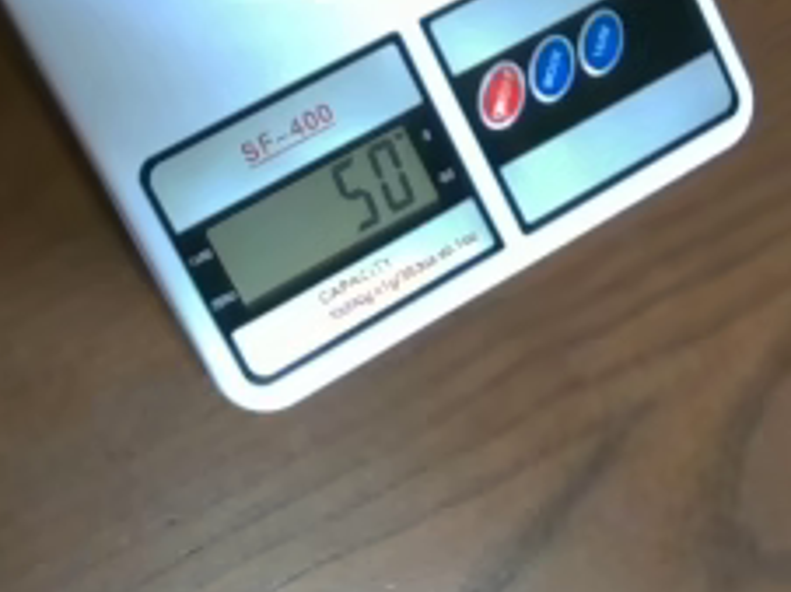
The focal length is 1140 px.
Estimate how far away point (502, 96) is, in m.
0.263
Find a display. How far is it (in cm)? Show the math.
Pixel: (365, 190)
Endpoints: (226, 266), (422, 159)
Apparent size = sqrt((422 - 226)^2 + (266 - 159)^2) = 223 px
Physical size: about 5.1 cm
Distance from the camera = focal length * physical size / apparent size = 1140 * 5.1 / 223 = 26.1 cm
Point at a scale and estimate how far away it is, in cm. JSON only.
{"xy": [379, 47], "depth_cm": 25.5}
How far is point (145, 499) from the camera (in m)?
0.257
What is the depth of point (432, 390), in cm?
27.3
